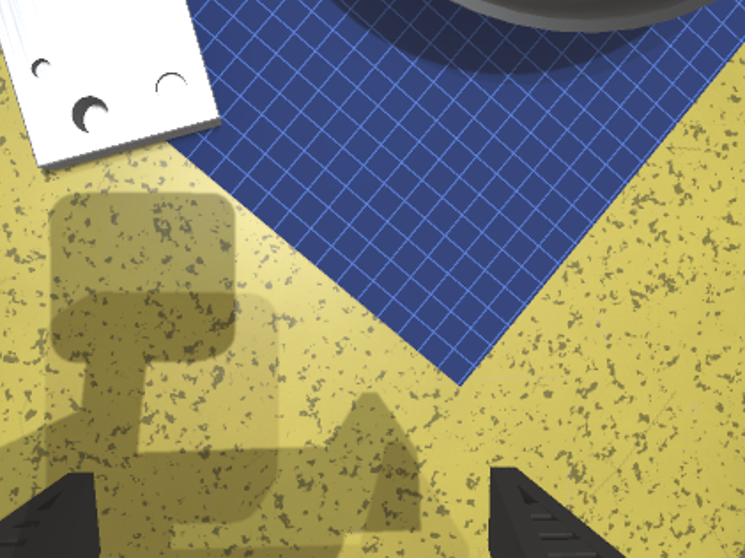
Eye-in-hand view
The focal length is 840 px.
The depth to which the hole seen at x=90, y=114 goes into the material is 1.9 cm.
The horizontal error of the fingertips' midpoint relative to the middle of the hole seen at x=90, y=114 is 9.4 cm.
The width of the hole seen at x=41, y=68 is 0.6 cm.
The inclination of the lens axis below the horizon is 80 degrees.
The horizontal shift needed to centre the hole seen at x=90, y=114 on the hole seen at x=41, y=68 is 1.8 cm.
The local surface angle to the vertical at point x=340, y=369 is 90 degrees.
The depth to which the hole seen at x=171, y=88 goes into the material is 0.5 cm.
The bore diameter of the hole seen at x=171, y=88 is 0.9 cm.
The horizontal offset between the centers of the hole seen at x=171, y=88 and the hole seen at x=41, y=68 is 3.6 cm.
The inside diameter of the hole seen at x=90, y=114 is 1.0 cm.
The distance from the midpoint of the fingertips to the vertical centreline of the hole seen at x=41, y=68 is 11.2 cm.
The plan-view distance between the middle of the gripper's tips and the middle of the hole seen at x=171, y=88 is 9.2 cm.
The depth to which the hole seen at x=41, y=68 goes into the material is 0.6 cm.
